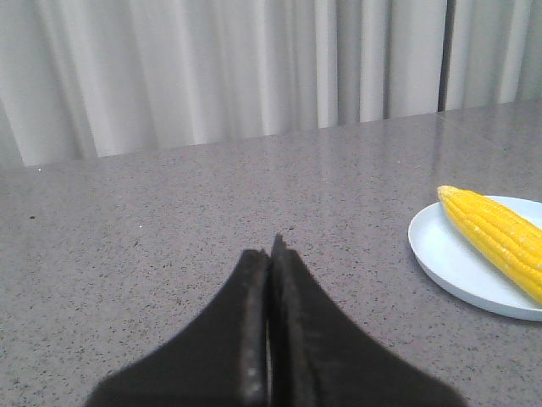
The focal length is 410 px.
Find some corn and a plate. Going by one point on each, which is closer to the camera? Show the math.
Corn: at (509, 241), depth ~ 36.1 cm
Plate: at (450, 260), depth ~ 40.1 cm
Depths: 36.1 < 40.1
Answer: corn
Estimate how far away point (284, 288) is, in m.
0.095
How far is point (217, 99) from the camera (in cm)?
76.1
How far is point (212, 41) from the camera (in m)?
0.719
